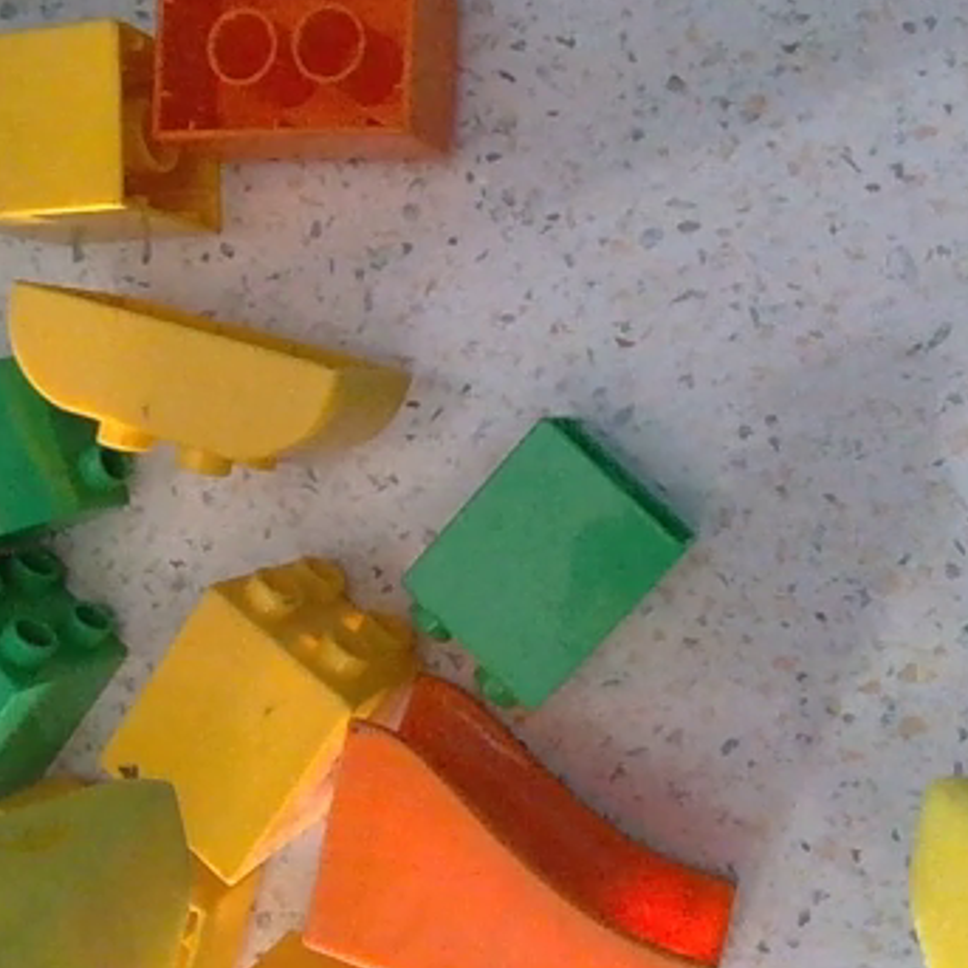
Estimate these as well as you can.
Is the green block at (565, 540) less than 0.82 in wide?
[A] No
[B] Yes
A
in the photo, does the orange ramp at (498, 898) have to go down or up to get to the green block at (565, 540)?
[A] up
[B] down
A
